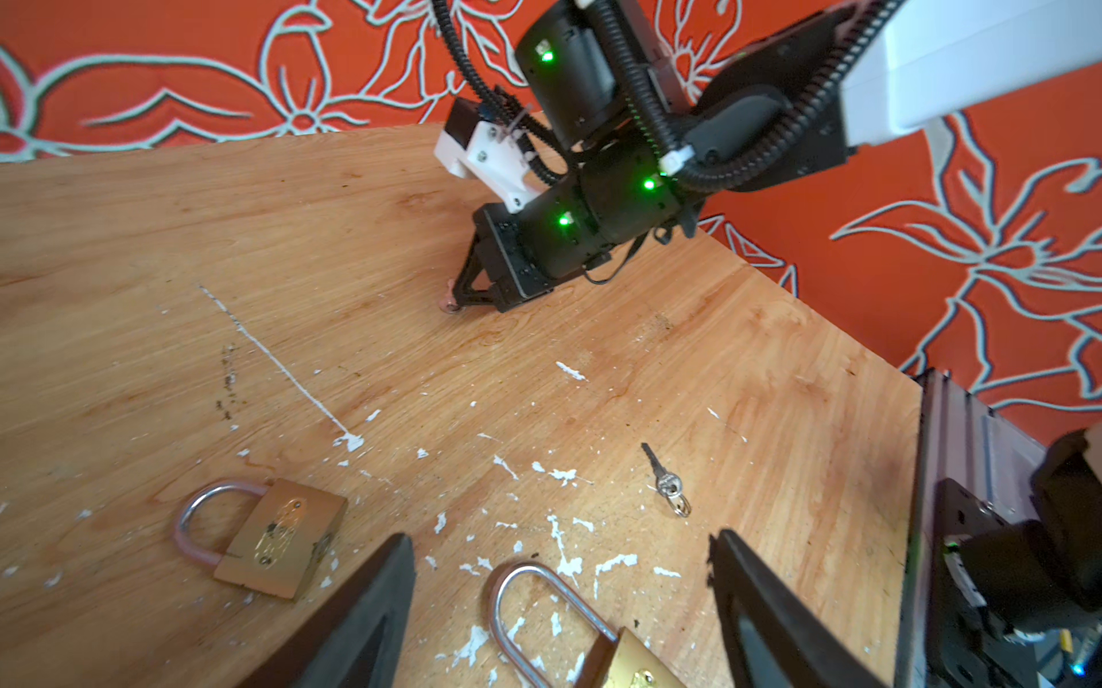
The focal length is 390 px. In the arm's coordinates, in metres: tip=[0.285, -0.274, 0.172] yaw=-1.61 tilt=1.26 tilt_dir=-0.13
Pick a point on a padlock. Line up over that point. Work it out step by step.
Padlock: pixel (273, 555)
Going straight down, the gripper lands at: (474, 656)
Error right in the image ~ -0.106 m
Error up in the image ~ 0.034 m
Image right, in the arm's axes = (cos(yaw), sin(yaw)) = (cos(-1.61), sin(-1.61)) = (-0.039, -0.999)
Image up, in the arm's axes = (-sin(yaw), cos(yaw)) = (0.999, -0.039)
Move = error right * image right + error up * image up = -0.106 * (-0.039, -0.999) + 0.034 * (0.999, -0.039) = (0.038, 0.105) m
New position = tip + move = (0.285, -0.274) + (0.038, 0.105) = (0.323, -0.169) m
Distance to move = sqrt(0.038**2 + 0.105**2) = 0.112 m
Lined up already (within 0.02 m)? 0.112 >= 0.02, so no
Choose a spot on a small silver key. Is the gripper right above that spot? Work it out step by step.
Small silver key: pixel (667, 483)
Going straight down, the gripper lands at: (474, 656)
Error right in the image ~ 0.134 m
Error up in the image ~ 0.102 m
Image right, in the arm's axes = (cos(yaw), sin(yaw)) = (cos(-1.61), sin(-1.61)) = (-0.039, -0.999)
Image up, in the arm's axes = (-sin(yaw), cos(yaw)) = (0.999, -0.039)
Move = error right * image right + error up * image up = 0.134 * (-0.039, -0.999) + 0.102 * (0.999, -0.039) = (0.097, -0.138) m
New position = tip + move = (0.285, -0.274) + (0.097, -0.138) = (0.382, -0.412) m
Distance to move = sqrt(0.097**2 + (-0.138)**2) = 0.169 m
Lined up (within 0.02 m)? 0.169 >= 0.02, so no
